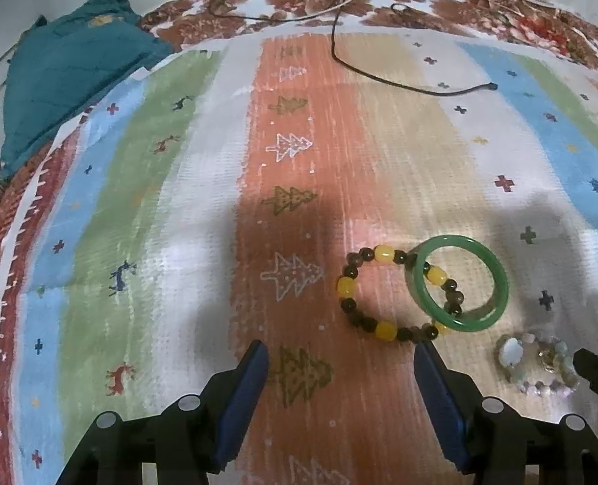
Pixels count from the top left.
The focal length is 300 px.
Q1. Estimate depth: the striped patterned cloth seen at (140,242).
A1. 23 cm

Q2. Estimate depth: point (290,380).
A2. 17 cm

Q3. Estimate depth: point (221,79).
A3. 35 cm

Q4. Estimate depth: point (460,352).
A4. 16 cm

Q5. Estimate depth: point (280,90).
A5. 32 cm

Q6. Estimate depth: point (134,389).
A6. 17 cm

